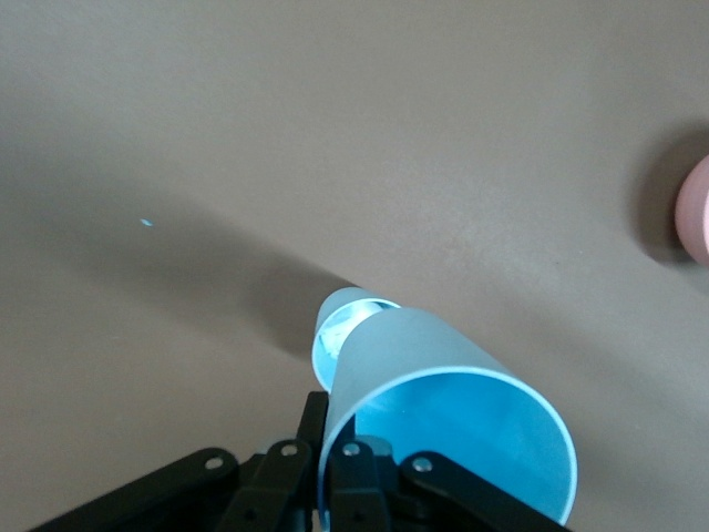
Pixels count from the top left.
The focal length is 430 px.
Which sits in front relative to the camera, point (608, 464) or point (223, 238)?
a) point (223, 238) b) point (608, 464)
a
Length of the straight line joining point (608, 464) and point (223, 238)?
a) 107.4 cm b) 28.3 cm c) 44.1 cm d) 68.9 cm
c
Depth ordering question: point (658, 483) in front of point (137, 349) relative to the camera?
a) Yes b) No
b
